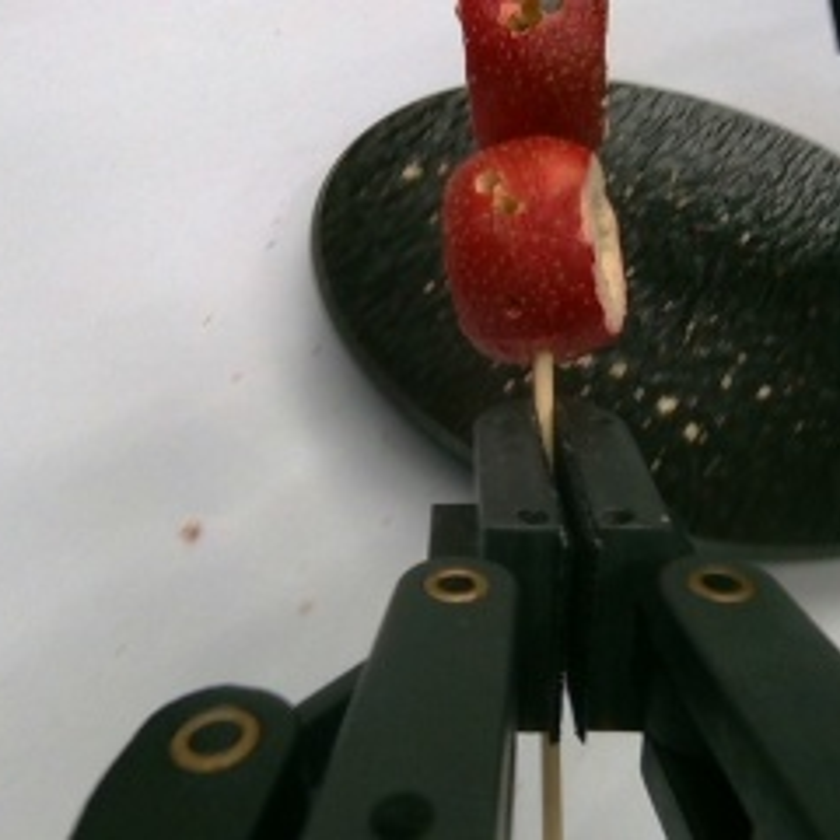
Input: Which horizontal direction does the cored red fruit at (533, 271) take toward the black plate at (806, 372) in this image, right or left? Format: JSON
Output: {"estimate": "right"}
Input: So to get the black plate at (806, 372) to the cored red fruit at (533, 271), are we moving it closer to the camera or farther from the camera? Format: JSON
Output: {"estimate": "closer"}
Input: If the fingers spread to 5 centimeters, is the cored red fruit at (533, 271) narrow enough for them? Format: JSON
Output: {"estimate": true}
